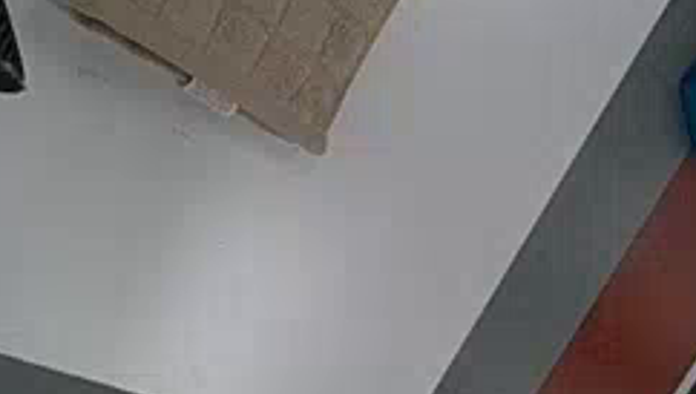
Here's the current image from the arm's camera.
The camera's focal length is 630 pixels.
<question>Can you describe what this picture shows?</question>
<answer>A tan, padded-looking fabric item with a small pale tag lies on a white surface, with grey and reddish areas beyond the surface's edge.</answer>
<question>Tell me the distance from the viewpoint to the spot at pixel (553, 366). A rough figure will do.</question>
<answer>Roughly 81 inches</answer>
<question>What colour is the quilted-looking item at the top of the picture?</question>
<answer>It is brownish tan.</answer>
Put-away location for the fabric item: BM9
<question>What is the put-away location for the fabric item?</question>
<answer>BM9</answer>
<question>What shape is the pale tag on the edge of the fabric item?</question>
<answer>Roughly rectangular</answer>
